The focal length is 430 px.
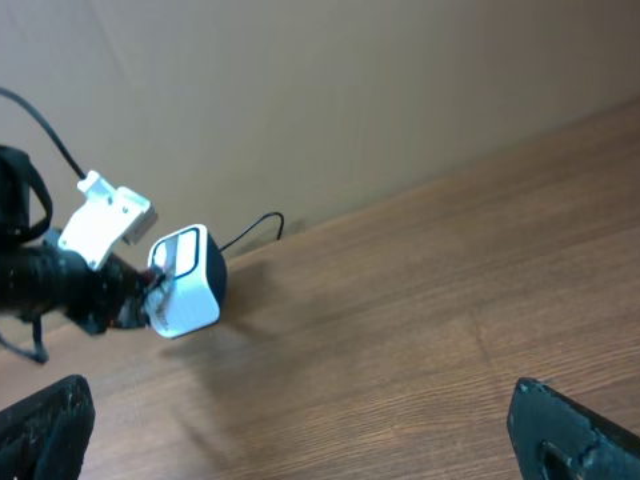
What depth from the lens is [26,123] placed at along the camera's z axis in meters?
0.584

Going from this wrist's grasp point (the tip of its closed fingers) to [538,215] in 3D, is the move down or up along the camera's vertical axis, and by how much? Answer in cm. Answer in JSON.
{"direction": "up", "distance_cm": 5.9}

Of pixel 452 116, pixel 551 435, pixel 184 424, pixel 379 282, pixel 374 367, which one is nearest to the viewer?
pixel 551 435

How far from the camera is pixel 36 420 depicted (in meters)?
0.074

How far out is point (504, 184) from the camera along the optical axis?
1.699ft

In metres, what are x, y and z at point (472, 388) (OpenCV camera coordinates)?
(0.104, 0.101, 0.298)

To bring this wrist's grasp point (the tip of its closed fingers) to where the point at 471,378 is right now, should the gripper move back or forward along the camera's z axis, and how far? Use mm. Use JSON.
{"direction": "forward", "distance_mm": 211}

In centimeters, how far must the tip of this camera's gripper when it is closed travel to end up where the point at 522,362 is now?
25.5

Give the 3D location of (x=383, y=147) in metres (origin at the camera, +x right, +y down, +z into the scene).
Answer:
(0.088, -0.130, 0.611)

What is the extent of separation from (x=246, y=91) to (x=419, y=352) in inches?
16.00

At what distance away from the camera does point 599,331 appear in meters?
0.298

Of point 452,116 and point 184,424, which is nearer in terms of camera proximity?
point 184,424

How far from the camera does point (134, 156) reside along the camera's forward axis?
60.7 cm

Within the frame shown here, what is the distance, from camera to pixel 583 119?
58.5 cm

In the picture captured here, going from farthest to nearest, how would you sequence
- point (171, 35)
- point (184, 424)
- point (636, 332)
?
1. point (171, 35)
2. point (184, 424)
3. point (636, 332)

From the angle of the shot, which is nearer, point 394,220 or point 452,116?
point 394,220

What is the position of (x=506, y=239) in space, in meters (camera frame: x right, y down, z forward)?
(0.180, -0.001, 0.427)

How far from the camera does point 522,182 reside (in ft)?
1.663

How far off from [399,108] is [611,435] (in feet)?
1.845

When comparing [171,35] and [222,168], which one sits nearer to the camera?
[171,35]

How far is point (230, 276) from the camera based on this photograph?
60.9 cm

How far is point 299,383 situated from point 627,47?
57.8 centimetres

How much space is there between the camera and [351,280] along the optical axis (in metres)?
0.474

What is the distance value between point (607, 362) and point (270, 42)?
1.605 feet

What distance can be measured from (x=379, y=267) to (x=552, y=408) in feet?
1.296

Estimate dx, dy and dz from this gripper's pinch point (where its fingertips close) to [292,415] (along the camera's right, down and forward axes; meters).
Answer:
(-0.018, 0.104, 0.246)

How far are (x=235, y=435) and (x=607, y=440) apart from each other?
32.6cm
